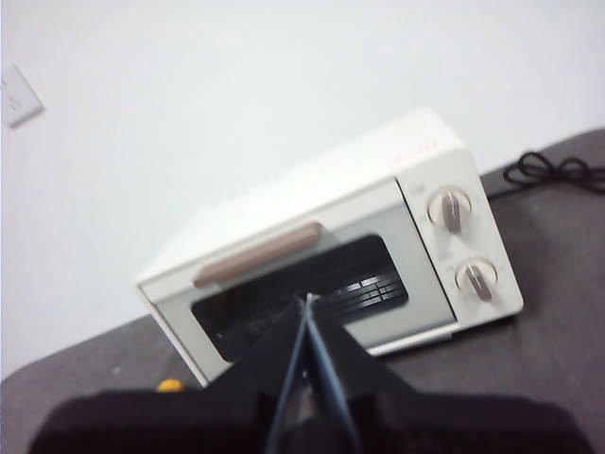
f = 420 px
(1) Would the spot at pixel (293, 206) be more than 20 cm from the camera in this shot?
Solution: yes
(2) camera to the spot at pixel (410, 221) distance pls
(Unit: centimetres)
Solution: 39.0 cm
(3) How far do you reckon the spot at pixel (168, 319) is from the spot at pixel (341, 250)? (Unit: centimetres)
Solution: 20.7 cm
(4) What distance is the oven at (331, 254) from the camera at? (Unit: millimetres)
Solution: 416 mm
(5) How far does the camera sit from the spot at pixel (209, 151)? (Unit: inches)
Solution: 31.9 in
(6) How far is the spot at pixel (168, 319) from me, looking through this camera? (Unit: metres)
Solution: 0.465 m
